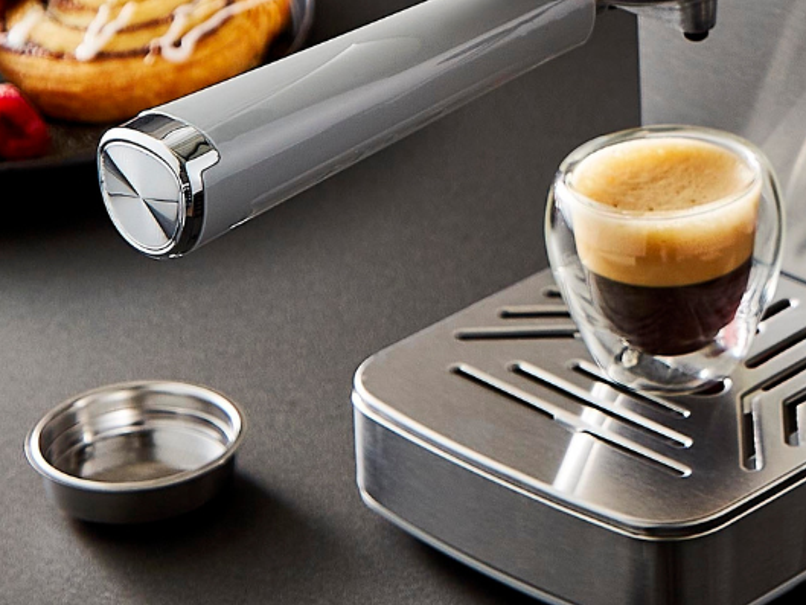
What's the biggest dimension of the metal filter basket at (136,450)?

roughly 63 mm

Ignore everything else; how wide is the clear glass cup at (666,252)?

roughly 65 mm

The metal filter basket at (136,450) to the iced pastry at (134,34), how far?

roughly 210 mm

Can you tell me whether the iced pastry at (134,34) or the clear glass cup at (666,252) is closer to the camera?

the clear glass cup

